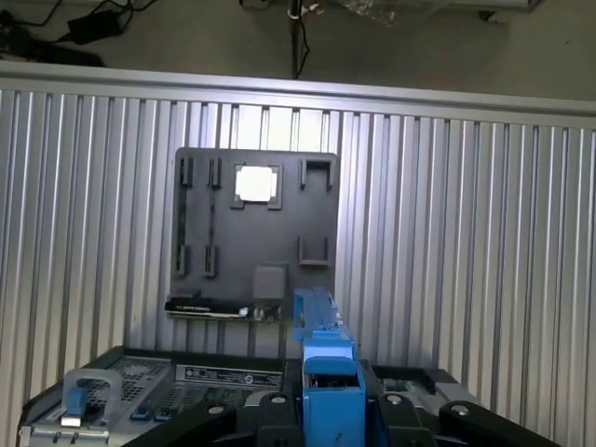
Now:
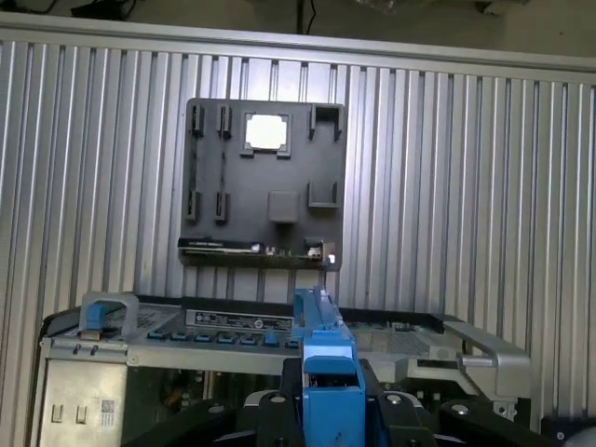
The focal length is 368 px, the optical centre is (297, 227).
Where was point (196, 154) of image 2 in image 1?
[186, 205]
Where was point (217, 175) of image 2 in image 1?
[206, 228]
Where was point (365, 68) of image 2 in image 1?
[358, 114]
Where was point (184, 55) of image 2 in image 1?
[173, 102]
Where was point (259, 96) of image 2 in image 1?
[249, 144]
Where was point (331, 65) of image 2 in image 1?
[323, 111]
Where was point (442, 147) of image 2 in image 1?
[438, 197]
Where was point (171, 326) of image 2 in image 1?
[159, 391]
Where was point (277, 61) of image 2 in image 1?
[267, 108]
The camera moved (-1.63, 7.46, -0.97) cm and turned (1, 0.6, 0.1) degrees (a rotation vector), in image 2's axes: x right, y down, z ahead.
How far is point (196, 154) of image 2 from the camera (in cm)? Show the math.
Match in image 1: (186, 205)
Lens distortion: small
With the camera's turn undone = (186, 205) rotated by (-1, -0.6, -0.1) degrees = (182, 212)
Disparity in y = 212 - 154 = 58 px
Pixels from centre = 212 - 227 = -15 px
Depth = (focal length * move down - pixels from centre * move ahead) / disparity = (368 * 7.46 - (-15) * (-0.97)) / 58 = (2745.28 - 14.55) / 58 = 2730.73 / 58 = 47.1 cm
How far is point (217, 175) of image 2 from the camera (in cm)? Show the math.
Match in image 1: (206, 228)
Lens distortion: small
With the camera's turn undone = (206, 228) rotated by (-1, -0.6, -0.1) degrees = (202, 235)
Disparity in y = 235 - 175 = 60 px
Pixels from centre = 235 - 227 = 8 px
Depth = (focal length * move down - pixels from centre * move ahead) / disparity = (368 * 7.46 - 8 * (-0.97)) / 60 = (2745.28 - (-7.76)) / 60 = 2753.04 / 60 = 45.9 cm
